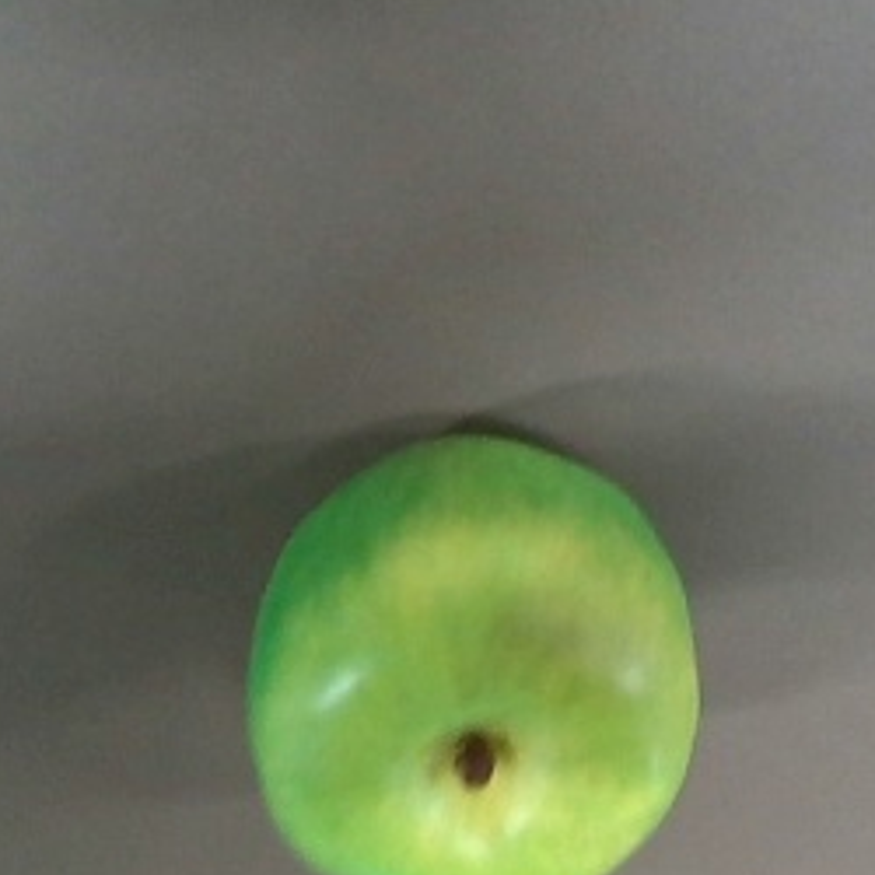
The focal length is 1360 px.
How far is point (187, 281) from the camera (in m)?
0.242
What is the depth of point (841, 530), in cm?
27.2
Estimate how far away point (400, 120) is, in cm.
22.9
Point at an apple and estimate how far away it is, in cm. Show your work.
Pixel: (474, 645)
Endpoints: (250, 675), (694, 675)
Size in pixels = 694 - 250 = 444 px
Actual size ≈ 7.3 cm
Depth = focal length · actual size / size in pixels = 1360 · 7.3 / 444 = 22.4 cm
